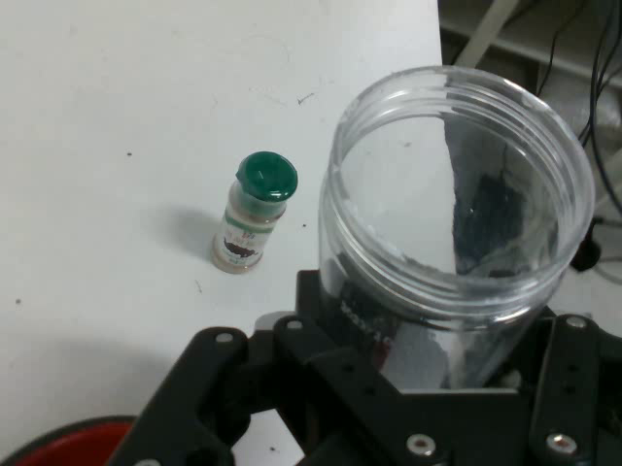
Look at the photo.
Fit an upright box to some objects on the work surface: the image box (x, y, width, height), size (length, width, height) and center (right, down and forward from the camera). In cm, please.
spice bottle with green cap: [212, 151, 85, 122], [3.7, 3.5, 10.3], [-4.1, -0.7, 39.4] cm

